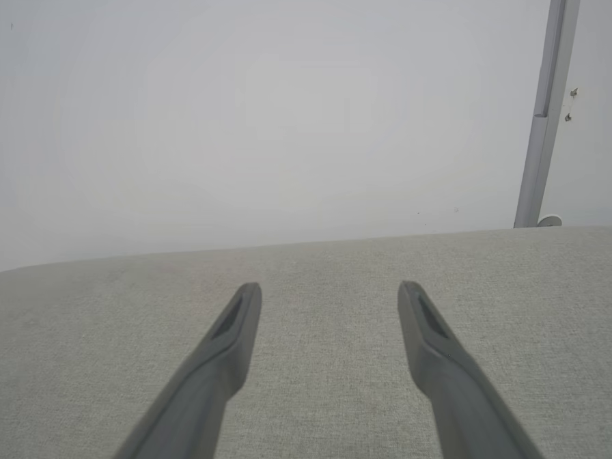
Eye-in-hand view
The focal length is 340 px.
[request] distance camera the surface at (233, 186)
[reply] 60.3 cm
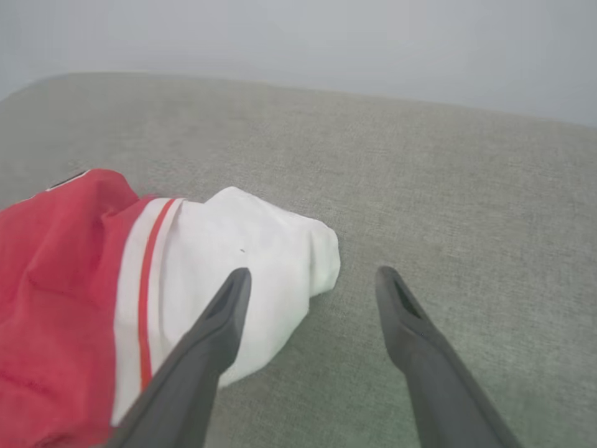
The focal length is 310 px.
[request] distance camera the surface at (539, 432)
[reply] 13.4 cm
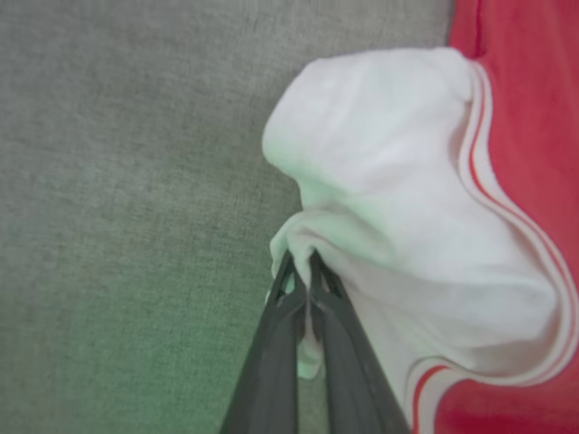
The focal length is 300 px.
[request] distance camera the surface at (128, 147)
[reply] 9.4 cm
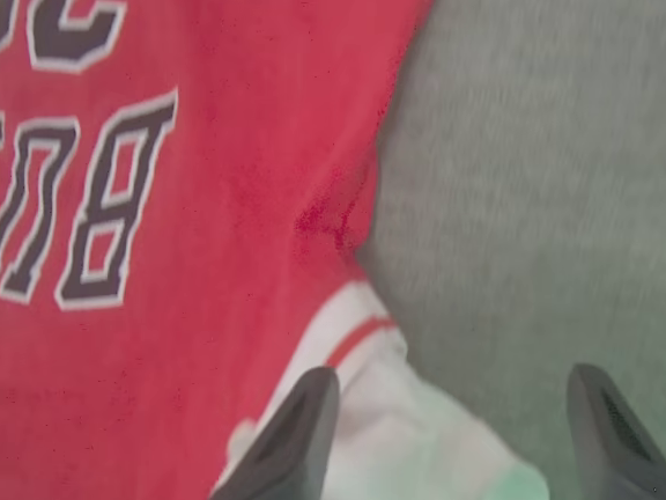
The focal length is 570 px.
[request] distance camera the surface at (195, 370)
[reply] 17.0 cm
